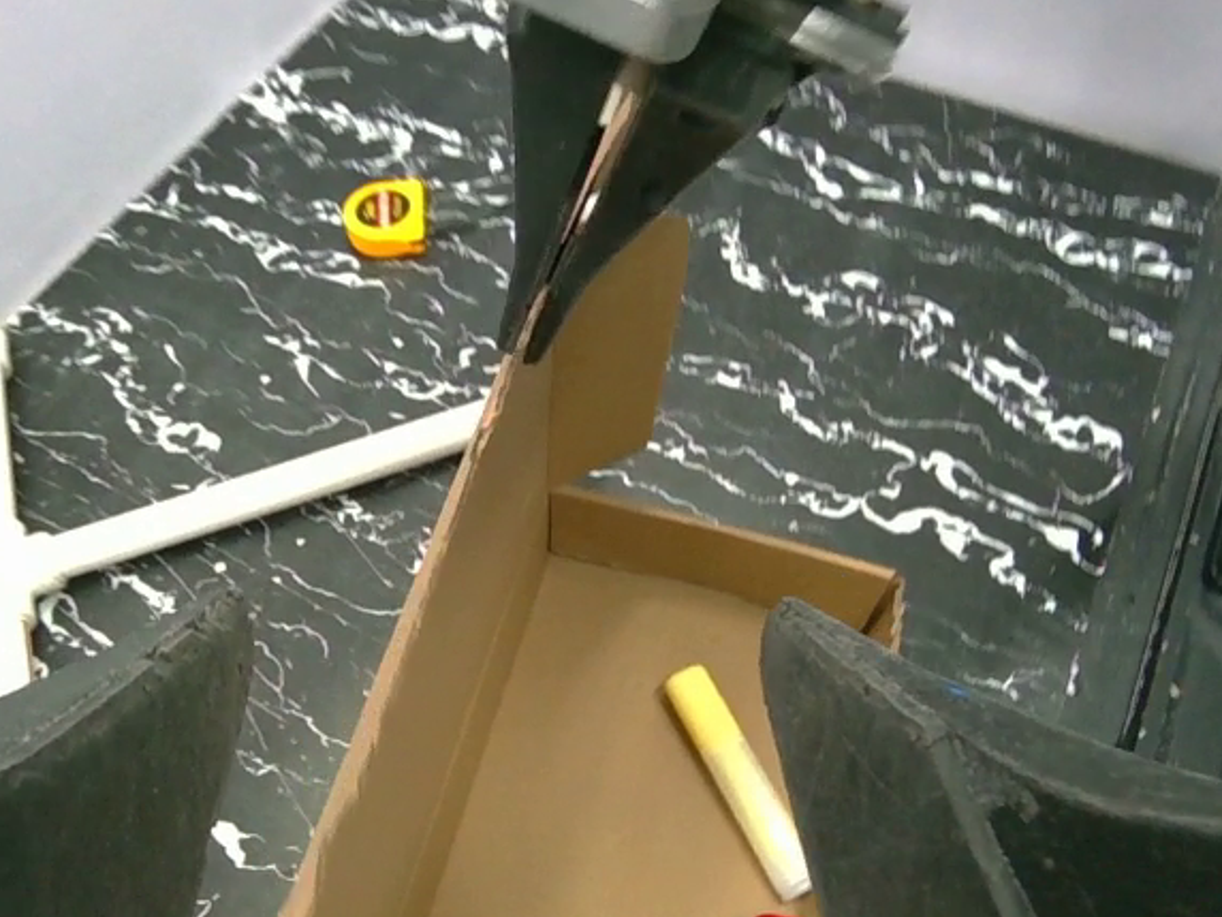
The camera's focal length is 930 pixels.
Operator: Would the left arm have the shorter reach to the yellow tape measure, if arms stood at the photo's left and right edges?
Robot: Yes
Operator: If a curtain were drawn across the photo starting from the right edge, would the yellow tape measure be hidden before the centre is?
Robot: No
